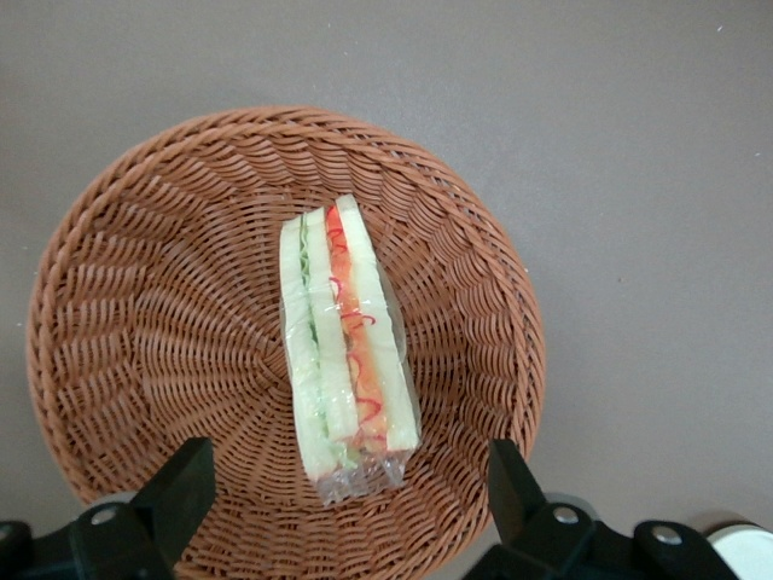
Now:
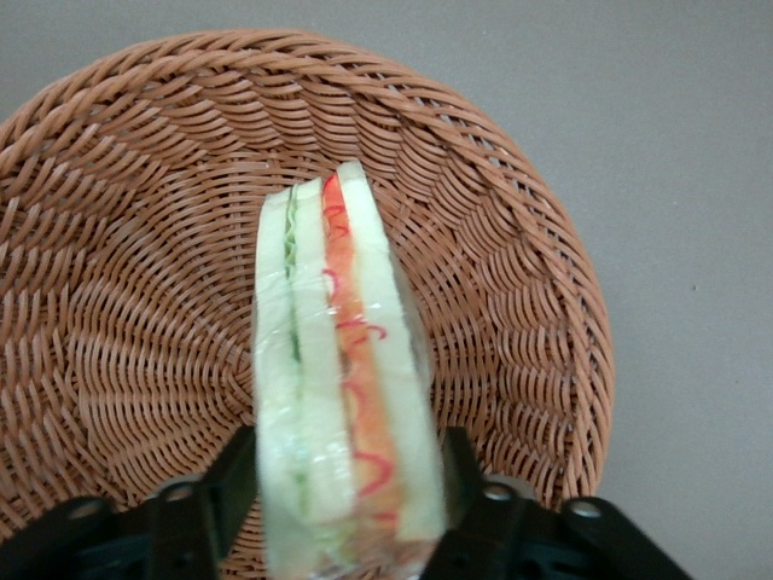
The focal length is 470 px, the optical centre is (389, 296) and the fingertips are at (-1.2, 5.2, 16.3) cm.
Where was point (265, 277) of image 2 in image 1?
[288, 284]
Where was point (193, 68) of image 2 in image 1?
[230, 135]
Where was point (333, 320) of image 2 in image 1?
[339, 313]
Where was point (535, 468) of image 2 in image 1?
[493, 421]
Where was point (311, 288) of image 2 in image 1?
[321, 291]
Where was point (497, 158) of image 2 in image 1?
[452, 193]
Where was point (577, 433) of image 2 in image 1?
[519, 392]
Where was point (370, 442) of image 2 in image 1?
[366, 390]
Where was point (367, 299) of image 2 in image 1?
[361, 297]
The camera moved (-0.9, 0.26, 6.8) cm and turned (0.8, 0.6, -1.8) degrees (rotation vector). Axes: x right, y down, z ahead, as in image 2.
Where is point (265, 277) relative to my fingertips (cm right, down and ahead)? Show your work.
Match in image 1: (288, 284)
Lens distortion: small
Corrected for the turn = (288, 284) rotated by (-0.8, -0.6, 1.8) degrees = (283, 287)
Shift in x = 283 − 265 = 18 px
Pixels from centre = 283 − 389 = -106 px
Depth = (focal length × move right − pixels from centre × move ahead) / shift = (470 × (-0.9) − (-106) × 6.8) / 18 = (-423 − (-720.8)) / 18 = 297.8 / 18 = 16.5 cm
Right of the camera = (x − centre x) × depth / focal length = (265 − 389) × 16.5 / 470 = -4.4 cm
Down from the camera = (y − centre y) × depth / focal length = (277 − 296) × 16.5 / 470 = -0.7 cm
Offset = (right, down, depth) − fingertips = (-4.4, -0.7, 16.5) − (-1.2, 5.2, 16.3) = (-3.2, -5.9, 0.2) cm
Between the fingers? no
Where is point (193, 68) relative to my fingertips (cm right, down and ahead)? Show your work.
Match in image 1: (230, 135)
Lens distortion: small
Corrected for the turn = (230, 135) rotated by (-0.8, -0.6, 1.8) degrees = (230, 137)
Shift in y = 137 − 68 = 69 px
Pixels from centre = 137 − 296 = -159 px
Depth = (focal length × move down − pixels from centre × move ahead) / shift = (470 × 0.26 − (-159) × 6.8) / 69 = (122.2 − (-1081.2)) / 69 = 1203.4 / 69 = 17.4 cm
Right of the camera = (x − centre x) × depth / focal length = (193 − 389) × 17.4 / 470 = -7.3 cm
Down from the camera = (y − centre y) × depth / focal length = (68 − 296) × 17.4 / 470 = -8.4 cm
Offset = (right, down, depth) − fingertips = (-7.3, -8.4, 17.4) − (-1.2, 5.2, 16.3) = (-6.1, -13.6, 1.1) cm
Between the fingers? no
